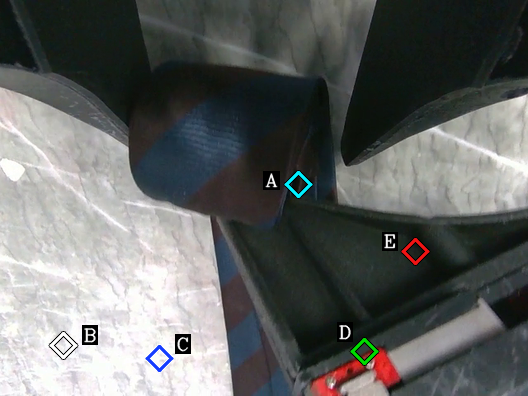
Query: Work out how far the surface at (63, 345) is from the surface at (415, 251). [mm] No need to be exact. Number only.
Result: 184
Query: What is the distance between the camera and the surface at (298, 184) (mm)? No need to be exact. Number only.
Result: 130
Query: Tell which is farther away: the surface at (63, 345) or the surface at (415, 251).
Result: surface at (63, 345)
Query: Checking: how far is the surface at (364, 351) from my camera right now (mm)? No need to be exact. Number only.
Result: 86
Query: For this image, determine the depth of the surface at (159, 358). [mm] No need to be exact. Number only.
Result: 196
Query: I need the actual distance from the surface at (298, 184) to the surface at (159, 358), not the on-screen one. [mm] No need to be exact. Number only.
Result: 137
